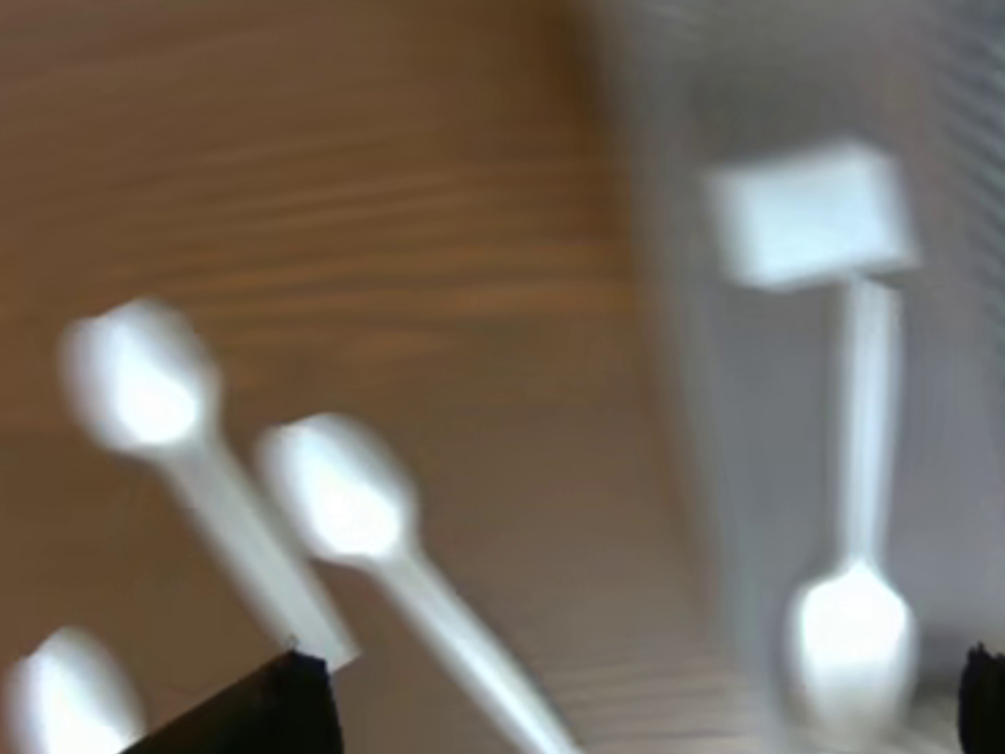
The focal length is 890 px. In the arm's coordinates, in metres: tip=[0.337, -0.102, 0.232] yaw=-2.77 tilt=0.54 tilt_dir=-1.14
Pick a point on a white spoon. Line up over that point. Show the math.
White spoon: pixel (337, 482)
Going straight down, the gripper lands at: (656, 529)
Error right in the image: about -0.122 m
Error up in the image: about 0.017 m
Image right, in the arm's axes = (cos(yaw), sin(yaw)) = (cos(-2.77), sin(-2.77)) = (-0.932, -0.363)
Image up, in the arm's axes = (-sin(yaw), cos(yaw)) = (0.363, -0.932)
Move = error right * image right + error up * image up = -0.122 * (-0.932, -0.363) + 0.017 * (0.363, -0.932) = (0.120, 0.028) m
Target = tip + move = (0.337, -0.102) + (0.120, 0.028) = (0.457, -0.074) m
Length of the move = sqrt(0.120^2 + 0.028^2) = 0.123 m
Lined up before moving (within 0.02 m)? 0.123 >= 0.02, so no
